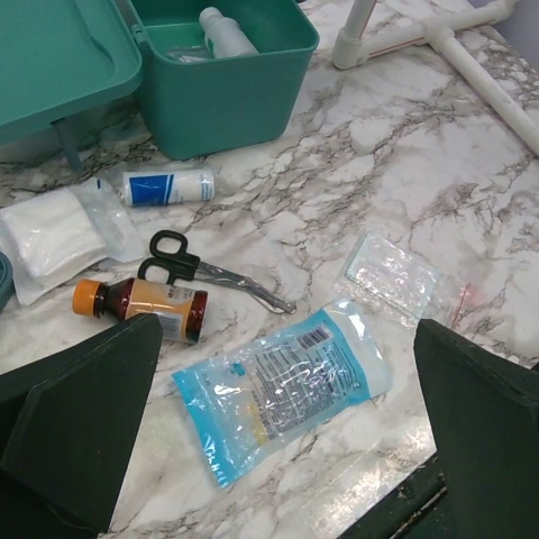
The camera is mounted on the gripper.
Could you tell me how far apart the small packet at (255, 398) and the brown bottle at (180, 308) really are (centimetres)? Reply in plain English. As the crow flies, the small packet at (255, 398) to the brown bottle at (180, 308) is 9.4 centimetres.
real length of the small packet at (255, 398) (centimetres)? Reply in plain English. At full length, the small packet at (255, 398) measures close to 17.3 centimetres.
Planning a pinch grasp on the small packet at (255, 398): how wide is it (centimetres)? Reply in plain English. To fit around the small packet at (255, 398), the fingers should spread 8.6 centimetres.
